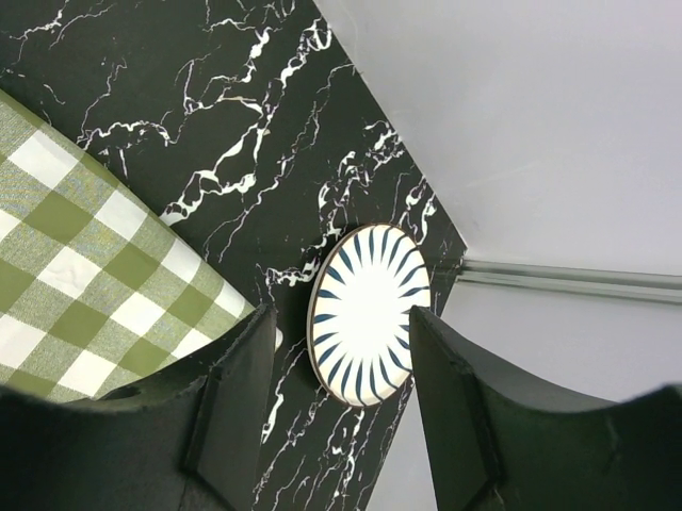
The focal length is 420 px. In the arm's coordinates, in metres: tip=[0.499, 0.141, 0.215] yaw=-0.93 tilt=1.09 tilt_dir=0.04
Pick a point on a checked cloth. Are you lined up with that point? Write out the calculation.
Checked cloth: pixel (108, 298)
Going straight down, the gripper lands at: (139, 282)
Gap right in the picture: about -0.018 m
Gap up in the picture: about -0.009 m
Picture right, in the arm's axes = (cos(yaw), sin(yaw)) = (cos(-0.93), sin(-0.93)) = (0.598, -0.802)
Picture up, in the arm's axes = (-sin(yaw), cos(yaw)) = (0.802, 0.598)
Move = gap right * picture right + gap up * picture up = -0.018 * (0.598, -0.802) + (-0.009) * (0.802, 0.598) = (-0.018, 0.009) m
Target = tip + move = (0.499, 0.141) + (-0.018, 0.009) = (0.481, 0.150) m
Length of the move = sqrt((-0.018)^2 + 0.009^2) = 0.02012 m
Lined up (within 0.02 m)? 0.02012 >= 0.02, so no
